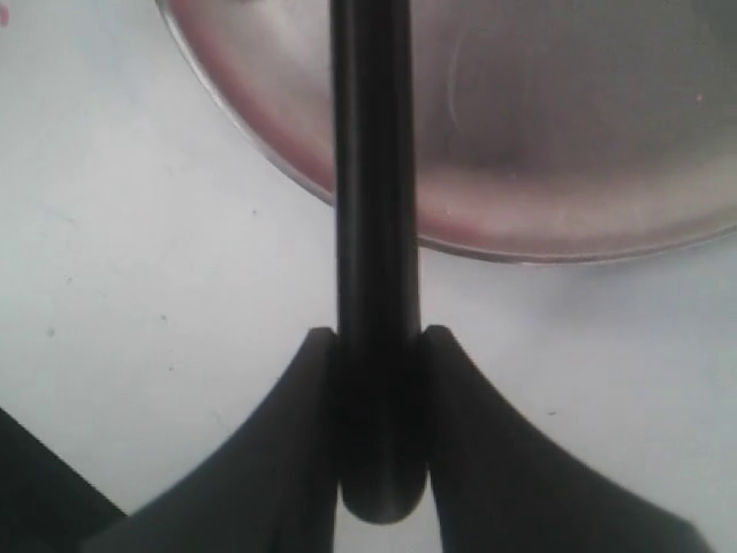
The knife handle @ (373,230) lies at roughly 0.11 m from the camera.
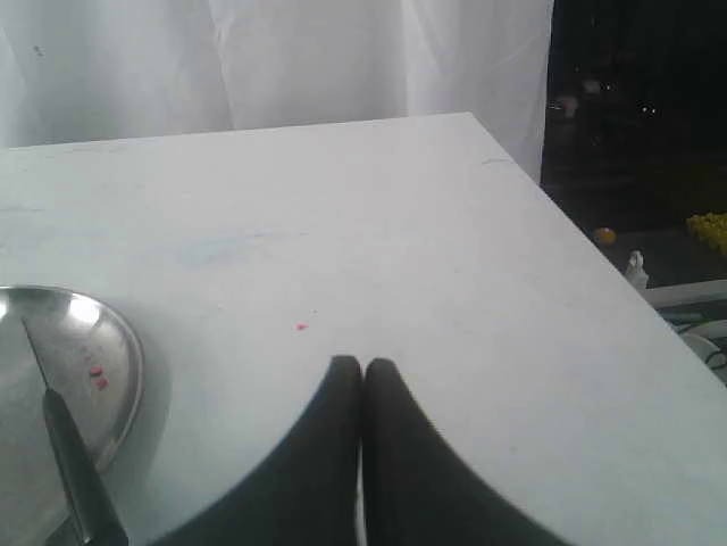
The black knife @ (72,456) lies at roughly 0.29 m from the camera.
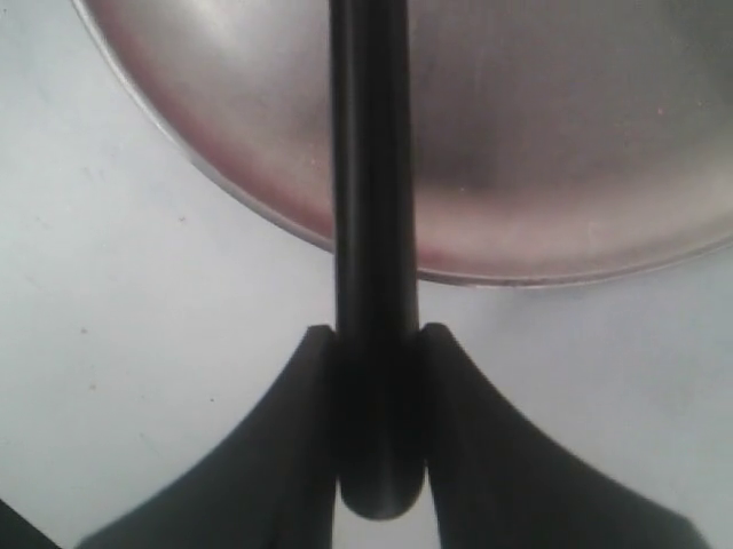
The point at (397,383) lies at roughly 0.11 m from the camera.
